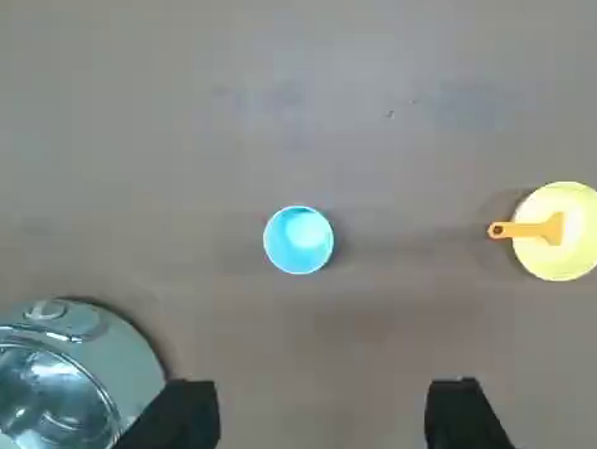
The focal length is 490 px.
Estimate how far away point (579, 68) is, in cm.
58.1
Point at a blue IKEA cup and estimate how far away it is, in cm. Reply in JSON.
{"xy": [299, 237], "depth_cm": 61.1}
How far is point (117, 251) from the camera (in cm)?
62.1
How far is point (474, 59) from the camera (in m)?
0.579
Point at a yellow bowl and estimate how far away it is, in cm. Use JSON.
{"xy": [568, 260], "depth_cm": 60.8}
